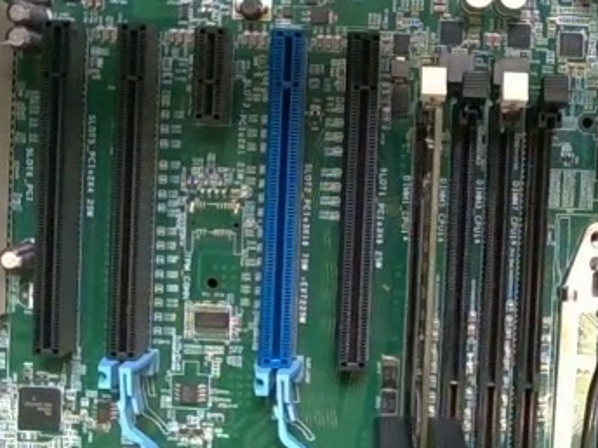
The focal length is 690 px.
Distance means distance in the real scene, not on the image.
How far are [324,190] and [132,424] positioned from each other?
0.262 ft

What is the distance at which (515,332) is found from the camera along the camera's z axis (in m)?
0.19

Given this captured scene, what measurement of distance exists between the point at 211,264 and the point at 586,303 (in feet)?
0.35

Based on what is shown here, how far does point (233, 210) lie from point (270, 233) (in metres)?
0.02

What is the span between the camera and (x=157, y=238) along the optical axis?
19.7 centimetres

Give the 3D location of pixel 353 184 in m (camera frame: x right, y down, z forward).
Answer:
(0.015, -0.011, 0.185)

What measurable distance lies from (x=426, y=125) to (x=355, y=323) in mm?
58

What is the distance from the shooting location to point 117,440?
20.2cm

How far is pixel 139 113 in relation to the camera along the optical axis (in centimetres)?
18.8

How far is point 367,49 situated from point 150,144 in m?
0.07

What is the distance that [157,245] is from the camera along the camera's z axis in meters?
0.20

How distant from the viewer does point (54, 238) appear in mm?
192

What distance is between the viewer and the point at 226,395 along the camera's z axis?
199 mm

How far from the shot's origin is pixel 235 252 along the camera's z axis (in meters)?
0.20

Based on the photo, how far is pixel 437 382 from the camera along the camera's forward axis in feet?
0.62

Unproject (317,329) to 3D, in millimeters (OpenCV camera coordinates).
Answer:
(5, 29, 195)

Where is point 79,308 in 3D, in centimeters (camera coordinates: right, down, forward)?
(-6.1, 2.3, 20.0)

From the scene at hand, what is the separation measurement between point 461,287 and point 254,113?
0.247ft
